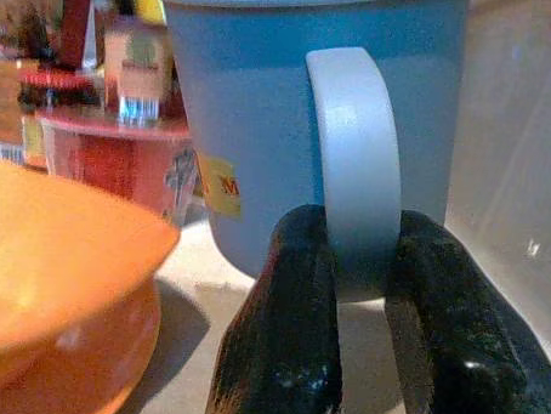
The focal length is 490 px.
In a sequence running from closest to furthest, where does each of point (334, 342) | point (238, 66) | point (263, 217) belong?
point (334, 342) → point (238, 66) → point (263, 217)

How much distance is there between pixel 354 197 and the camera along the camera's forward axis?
8.1 cm

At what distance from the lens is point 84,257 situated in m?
0.222

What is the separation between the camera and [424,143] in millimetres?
117

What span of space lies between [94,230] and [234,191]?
5.05 inches

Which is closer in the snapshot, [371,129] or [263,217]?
[371,129]

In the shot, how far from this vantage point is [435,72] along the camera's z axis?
0.355 ft

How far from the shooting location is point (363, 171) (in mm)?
80

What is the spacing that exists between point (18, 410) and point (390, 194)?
0.523ft

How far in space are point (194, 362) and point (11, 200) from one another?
125 millimetres

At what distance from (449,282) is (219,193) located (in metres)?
0.081

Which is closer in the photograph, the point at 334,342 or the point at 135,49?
the point at 334,342

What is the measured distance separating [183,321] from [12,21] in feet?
1.167

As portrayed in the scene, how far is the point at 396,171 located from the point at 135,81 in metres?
0.337

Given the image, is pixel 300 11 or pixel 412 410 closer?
pixel 412 410

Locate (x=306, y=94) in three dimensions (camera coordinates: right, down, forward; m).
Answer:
(0.007, -0.024, 0.102)

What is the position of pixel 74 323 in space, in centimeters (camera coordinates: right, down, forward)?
(-5.8, 3.4, 14.7)

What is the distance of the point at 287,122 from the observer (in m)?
0.107

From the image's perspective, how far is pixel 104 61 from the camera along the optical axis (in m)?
0.379

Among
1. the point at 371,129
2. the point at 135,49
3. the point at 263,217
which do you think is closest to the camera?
the point at 371,129

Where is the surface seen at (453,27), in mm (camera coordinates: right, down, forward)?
(40, -40, 106)

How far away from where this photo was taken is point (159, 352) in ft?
0.747

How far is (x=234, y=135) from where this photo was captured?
11.9 cm
